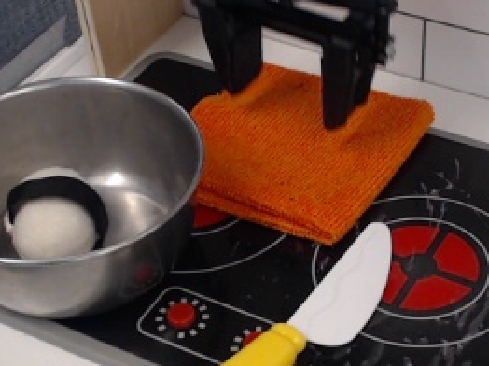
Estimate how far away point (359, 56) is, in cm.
49.3
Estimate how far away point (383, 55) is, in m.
0.490
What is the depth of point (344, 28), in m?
0.488
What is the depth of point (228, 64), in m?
0.528
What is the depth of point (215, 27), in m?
0.515
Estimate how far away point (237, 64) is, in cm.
53.6
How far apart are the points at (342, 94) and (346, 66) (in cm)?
1.6
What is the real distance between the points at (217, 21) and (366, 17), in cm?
7.1
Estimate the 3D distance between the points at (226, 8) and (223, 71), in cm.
3.4
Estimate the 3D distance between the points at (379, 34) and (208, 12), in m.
0.082
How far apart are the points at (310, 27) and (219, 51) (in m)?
0.050
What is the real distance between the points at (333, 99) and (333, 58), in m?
0.023
